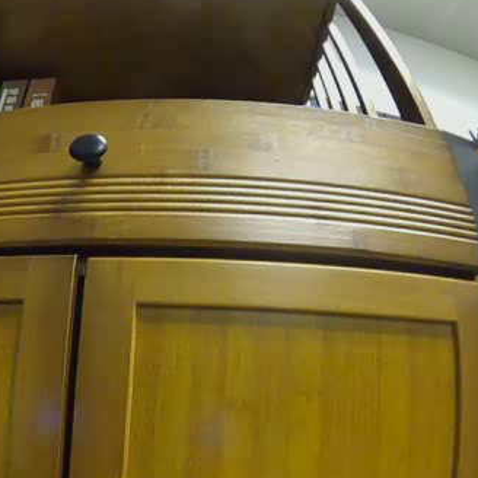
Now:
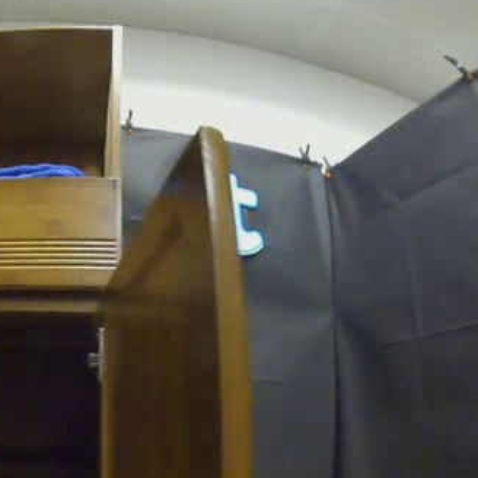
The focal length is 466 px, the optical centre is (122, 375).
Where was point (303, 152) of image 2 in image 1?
[474, 135]
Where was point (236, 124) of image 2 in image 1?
hidden
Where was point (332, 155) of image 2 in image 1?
out of view
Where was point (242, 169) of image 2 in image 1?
hidden
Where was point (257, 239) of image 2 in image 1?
hidden
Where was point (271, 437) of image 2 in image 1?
hidden
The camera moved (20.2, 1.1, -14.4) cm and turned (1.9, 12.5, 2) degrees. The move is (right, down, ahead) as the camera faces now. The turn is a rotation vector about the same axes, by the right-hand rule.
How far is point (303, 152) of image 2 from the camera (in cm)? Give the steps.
Match in image 1: (474, 135)
Lens distortion: too large to triangulate
Depth by eye: about 128.6 cm
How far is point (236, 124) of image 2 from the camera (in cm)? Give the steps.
Match in image 1: hidden, so can't triangulate
Depth by eye: about 167.4 cm
